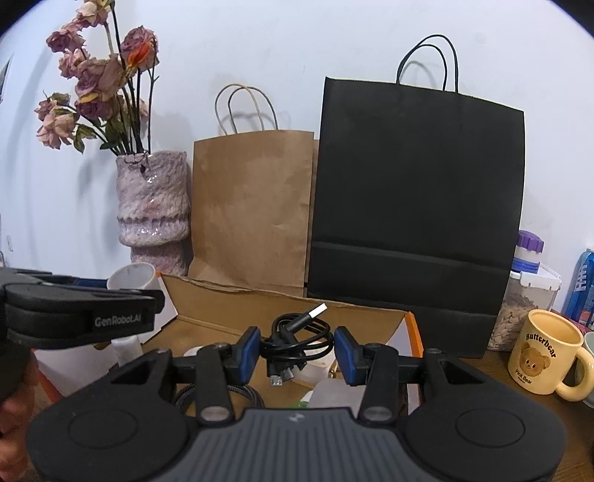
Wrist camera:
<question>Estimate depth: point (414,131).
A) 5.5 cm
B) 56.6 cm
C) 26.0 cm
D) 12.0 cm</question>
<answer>C</answer>
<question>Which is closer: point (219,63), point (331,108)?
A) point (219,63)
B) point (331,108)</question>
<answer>B</answer>
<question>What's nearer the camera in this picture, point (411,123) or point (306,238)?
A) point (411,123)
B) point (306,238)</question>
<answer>A</answer>
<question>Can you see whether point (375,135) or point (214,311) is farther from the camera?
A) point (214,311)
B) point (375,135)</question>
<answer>A</answer>
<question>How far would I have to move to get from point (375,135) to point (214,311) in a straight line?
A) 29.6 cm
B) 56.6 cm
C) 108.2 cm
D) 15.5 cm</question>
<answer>A</answer>
